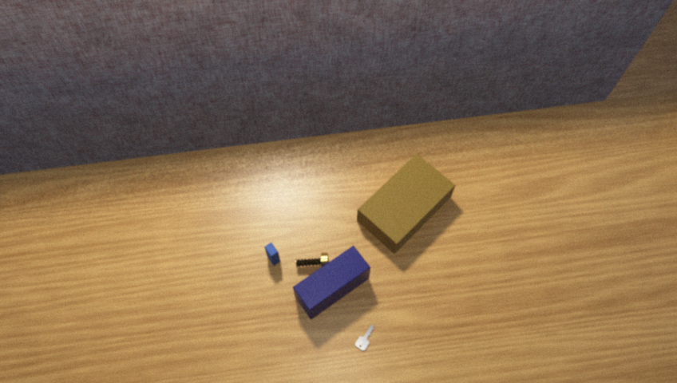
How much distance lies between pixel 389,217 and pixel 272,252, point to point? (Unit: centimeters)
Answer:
21.3
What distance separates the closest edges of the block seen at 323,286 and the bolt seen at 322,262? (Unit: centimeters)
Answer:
0.5
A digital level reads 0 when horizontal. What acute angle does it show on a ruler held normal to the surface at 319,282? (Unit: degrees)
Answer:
90
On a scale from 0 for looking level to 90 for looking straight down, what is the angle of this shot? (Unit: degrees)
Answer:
64
